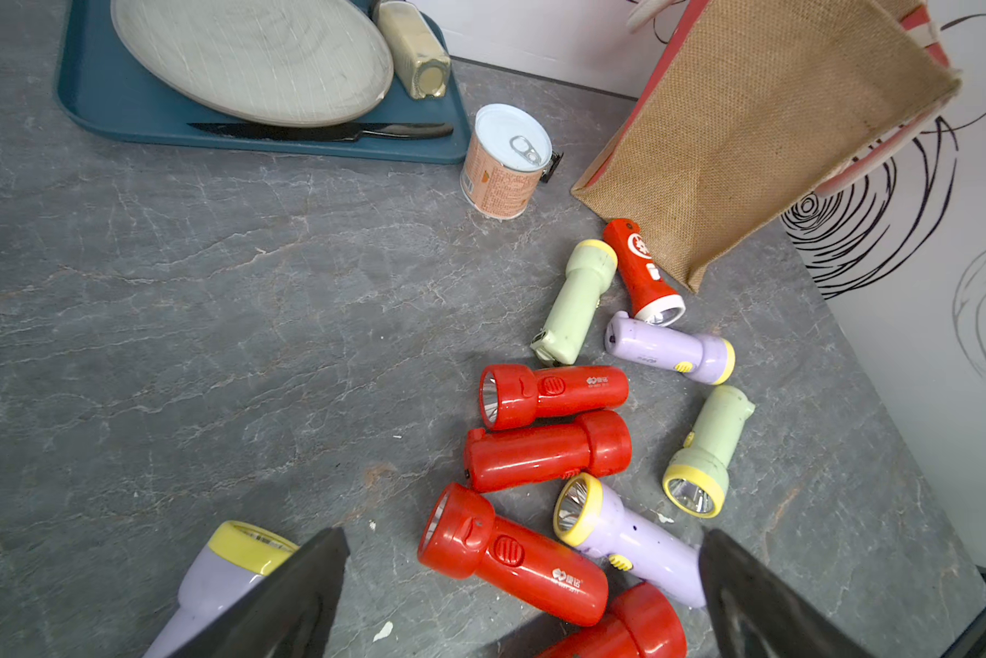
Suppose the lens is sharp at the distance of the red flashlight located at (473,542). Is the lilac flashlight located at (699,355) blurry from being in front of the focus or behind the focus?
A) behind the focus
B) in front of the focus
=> A
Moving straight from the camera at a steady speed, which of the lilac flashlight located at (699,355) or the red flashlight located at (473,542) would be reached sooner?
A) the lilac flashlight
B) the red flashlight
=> B
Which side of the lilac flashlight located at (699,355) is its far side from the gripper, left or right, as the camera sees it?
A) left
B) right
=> B
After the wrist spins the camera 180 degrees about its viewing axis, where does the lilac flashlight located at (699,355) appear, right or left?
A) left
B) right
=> A
